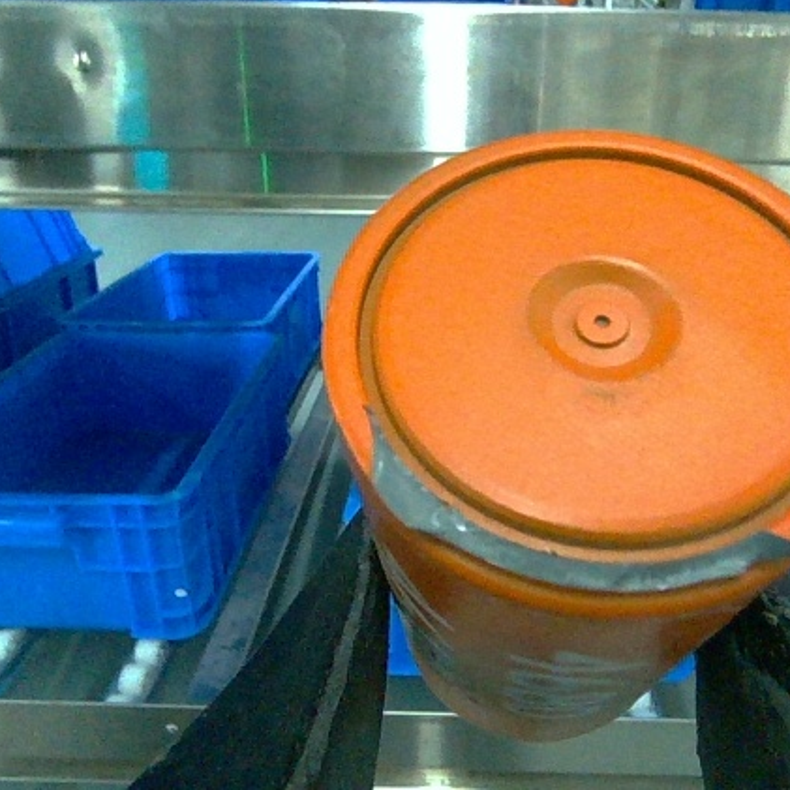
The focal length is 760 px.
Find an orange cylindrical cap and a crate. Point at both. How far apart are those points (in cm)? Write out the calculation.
Orange cylindrical cap: pixel (612, 378), depth ≈ 6.2 cm
Crate: pixel (152, 460), depth ≈ 101.3 cm
Gap in the image plane ≈ 44.0 cm
Depth gap = 101.3 − 6.2 = 95.1 cm
Straight-line distance = √(gap in the image plane² + depth gap²) = √(44.0² + 95.1²) = 104.8 cm
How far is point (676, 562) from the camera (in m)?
0.058
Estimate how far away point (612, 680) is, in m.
0.076
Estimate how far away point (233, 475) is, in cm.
80.2
